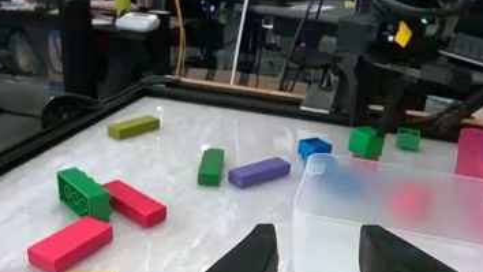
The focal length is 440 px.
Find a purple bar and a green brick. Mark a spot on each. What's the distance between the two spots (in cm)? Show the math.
Purple bar: pixel (269, 168), depth ≈ 52.1 cm
Green brick: pixel (130, 127), depth ≈ 60.4 cm
Difference in the image plane ≈ 19.8 cm
Depth difference = 60.4 - 52.1 = 8.3 cm
Distance = √(difference in the image plane² + depth difference²) = √(19.8² + 8.3²) = 21.5 cm
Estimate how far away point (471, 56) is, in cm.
100.8
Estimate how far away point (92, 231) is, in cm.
37.2
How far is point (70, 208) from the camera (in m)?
0.42
